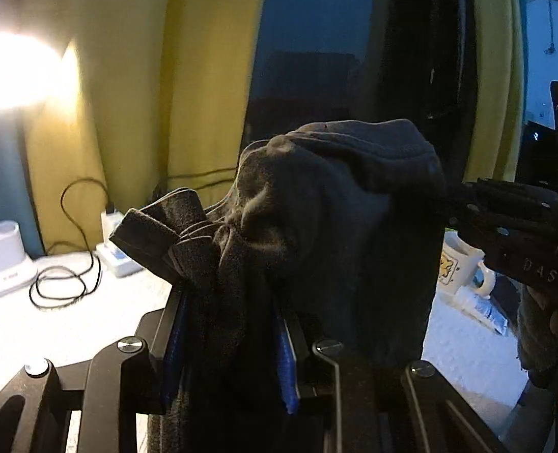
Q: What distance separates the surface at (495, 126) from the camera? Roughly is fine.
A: I'd estimate 76 cm.
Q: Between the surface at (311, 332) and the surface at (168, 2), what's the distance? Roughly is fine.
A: My estimate is 49 cm.
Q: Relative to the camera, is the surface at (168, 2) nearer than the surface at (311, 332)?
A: No.
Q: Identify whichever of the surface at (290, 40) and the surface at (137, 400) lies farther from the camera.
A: I think the surface at (290, 40).
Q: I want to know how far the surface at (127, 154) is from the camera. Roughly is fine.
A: I'd say 44 cm.
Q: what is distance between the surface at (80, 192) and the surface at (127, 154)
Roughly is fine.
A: The distance is about 10 cm.
